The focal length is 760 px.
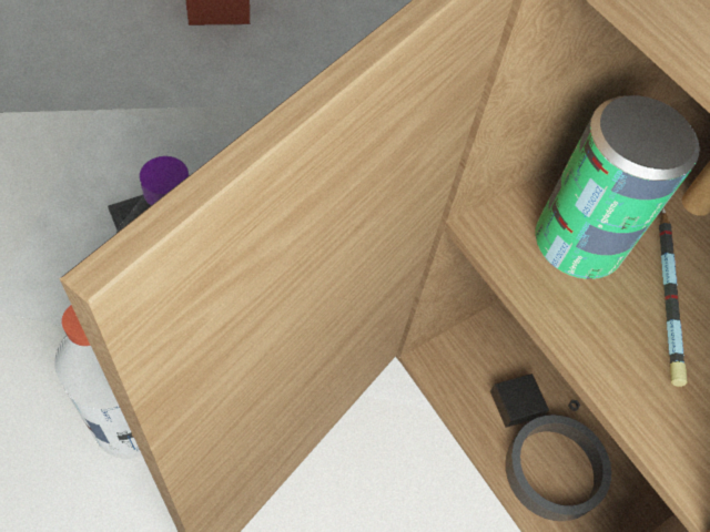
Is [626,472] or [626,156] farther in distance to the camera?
[626,472]

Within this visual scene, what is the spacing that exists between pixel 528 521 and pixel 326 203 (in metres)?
0.452

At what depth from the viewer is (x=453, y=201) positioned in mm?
532

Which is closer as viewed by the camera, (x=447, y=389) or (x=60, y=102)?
(x=447, y=389)

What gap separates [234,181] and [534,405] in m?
0.523

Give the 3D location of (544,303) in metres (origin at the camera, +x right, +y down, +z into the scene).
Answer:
(0.131, 0.026, 0.527)

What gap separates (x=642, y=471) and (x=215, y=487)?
0.273 metres

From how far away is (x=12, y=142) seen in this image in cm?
85.9

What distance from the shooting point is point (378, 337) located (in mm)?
633

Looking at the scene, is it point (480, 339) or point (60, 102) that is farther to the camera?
point (60, 102)

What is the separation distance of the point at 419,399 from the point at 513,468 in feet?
0.366

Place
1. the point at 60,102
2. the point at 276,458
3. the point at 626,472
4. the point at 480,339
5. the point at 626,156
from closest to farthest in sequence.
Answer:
the point at 626,156, the point at 276,458, the point at 626,472, the point at 480,339, the point at 60,102

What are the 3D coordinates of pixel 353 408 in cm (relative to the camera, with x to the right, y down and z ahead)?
(-0.2, 13.7, 73.1)

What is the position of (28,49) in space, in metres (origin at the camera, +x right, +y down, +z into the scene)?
(-0.832, -0.553, 1.936)

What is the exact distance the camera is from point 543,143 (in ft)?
1.778

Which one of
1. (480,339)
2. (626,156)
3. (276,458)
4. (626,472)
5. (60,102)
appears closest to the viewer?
(626,156)

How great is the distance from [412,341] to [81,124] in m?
0.465

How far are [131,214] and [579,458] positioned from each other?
0.469 m

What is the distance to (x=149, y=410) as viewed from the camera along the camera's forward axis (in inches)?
12.90

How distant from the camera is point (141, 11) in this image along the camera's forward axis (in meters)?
2.046

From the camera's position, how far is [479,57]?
0.401 meters

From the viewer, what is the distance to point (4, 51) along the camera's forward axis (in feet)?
6.314

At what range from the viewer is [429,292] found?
2.139 ft
